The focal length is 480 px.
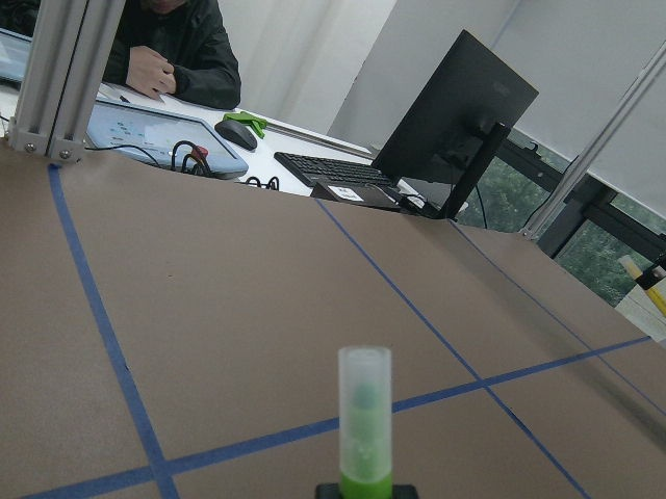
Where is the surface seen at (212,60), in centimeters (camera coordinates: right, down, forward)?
(-32.7, -52.0, 131.4)

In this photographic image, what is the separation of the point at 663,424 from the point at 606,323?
0.34m

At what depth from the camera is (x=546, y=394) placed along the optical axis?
2.066 feet

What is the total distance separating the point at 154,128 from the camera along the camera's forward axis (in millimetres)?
922

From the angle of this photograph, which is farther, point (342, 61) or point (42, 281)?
point (342, 61)

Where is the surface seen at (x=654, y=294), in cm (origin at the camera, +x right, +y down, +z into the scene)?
(46.8, 6.3, 70.3)

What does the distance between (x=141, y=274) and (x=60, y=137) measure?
0.19 meters

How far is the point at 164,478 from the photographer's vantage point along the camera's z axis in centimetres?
29.0

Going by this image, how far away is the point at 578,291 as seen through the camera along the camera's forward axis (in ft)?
3.77

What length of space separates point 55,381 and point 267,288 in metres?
0.24

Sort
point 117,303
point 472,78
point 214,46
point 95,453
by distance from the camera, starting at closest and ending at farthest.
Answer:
point 95,453 → point 117,303 → point 472,78 → point 214,46

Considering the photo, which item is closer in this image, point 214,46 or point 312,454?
point 312,454

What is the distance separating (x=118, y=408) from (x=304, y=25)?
248.5 cm

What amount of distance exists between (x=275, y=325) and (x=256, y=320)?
20 millimetres

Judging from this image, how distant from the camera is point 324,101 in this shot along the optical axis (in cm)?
243.6

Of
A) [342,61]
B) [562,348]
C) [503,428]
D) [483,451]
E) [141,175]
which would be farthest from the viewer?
[342,61]

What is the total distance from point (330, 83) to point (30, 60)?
81.93 inches

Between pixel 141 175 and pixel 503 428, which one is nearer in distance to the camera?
pixel 503 428

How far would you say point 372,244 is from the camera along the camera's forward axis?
75.9 centimetres

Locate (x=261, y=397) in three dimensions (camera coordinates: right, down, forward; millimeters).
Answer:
(-57, 116, 383)

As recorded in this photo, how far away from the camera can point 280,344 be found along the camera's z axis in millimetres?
447

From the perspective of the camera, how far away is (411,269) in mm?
753

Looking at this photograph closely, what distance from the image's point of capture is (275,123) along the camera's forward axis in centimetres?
144.6
